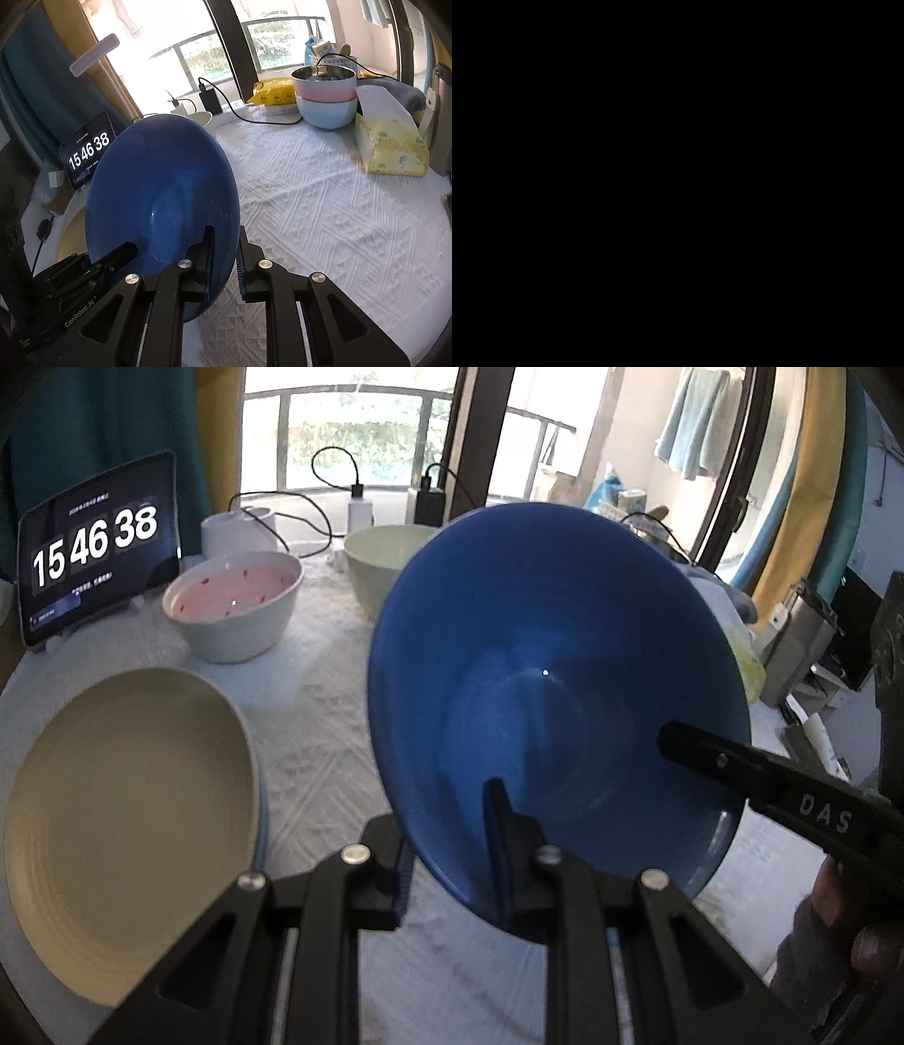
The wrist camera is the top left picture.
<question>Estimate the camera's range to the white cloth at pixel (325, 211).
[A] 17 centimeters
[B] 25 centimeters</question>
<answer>A</answer>
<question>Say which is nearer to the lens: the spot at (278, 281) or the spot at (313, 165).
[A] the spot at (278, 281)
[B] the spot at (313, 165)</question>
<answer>A</answer>
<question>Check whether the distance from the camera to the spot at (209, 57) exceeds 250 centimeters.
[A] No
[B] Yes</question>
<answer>A</answer>
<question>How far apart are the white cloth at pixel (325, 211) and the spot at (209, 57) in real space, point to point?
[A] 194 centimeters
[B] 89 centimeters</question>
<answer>A</answer>
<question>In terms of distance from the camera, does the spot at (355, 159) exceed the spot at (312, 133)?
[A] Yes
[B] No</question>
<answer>B</answer>
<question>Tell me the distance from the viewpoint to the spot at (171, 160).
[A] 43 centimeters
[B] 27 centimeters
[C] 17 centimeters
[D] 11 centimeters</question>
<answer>C</answer>
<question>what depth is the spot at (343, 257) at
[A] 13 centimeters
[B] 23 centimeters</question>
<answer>A</answer>
